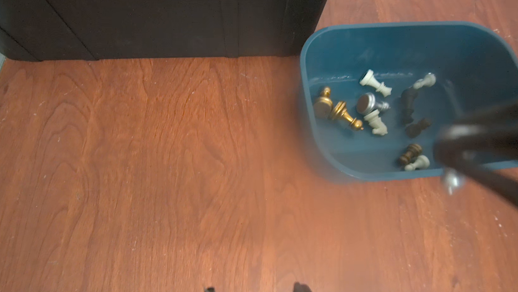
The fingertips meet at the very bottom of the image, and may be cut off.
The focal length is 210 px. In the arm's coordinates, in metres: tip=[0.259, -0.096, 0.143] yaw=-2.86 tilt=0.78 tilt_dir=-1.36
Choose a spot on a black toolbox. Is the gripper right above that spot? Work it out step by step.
Black toolbox: at (41, 18)
Where the gripper would land: (251, 262)
Gap right in the picture: about -0.220 m
Gap up in the picture: about 0.224 m
Picture right, in the arm's axes = (cos(yaw), sin(yaw)) = (cos(-2.86), sin(-2.86)) = (-0.961, -0.278)
Picture up, in the arm's axes = (-sin(yaw), cos(yaw)) = (0.278, -0.961)
Move = gap right * picture right + gap up * picture up = -0.220 * (-0.961, -0.278) + 0.224 * (0.278, -0.961) = (0.274, -0.154) m
Goal = tip + move = (0.259, -0.096) + (0.274, -0.154) = (0.533, -0.250) m
Length of the move = sqrt(0.274^2 + (-0.154)^2) = 0.314 m
Lined up (within 0.02 m)? 0.314 >= 0.02, so no
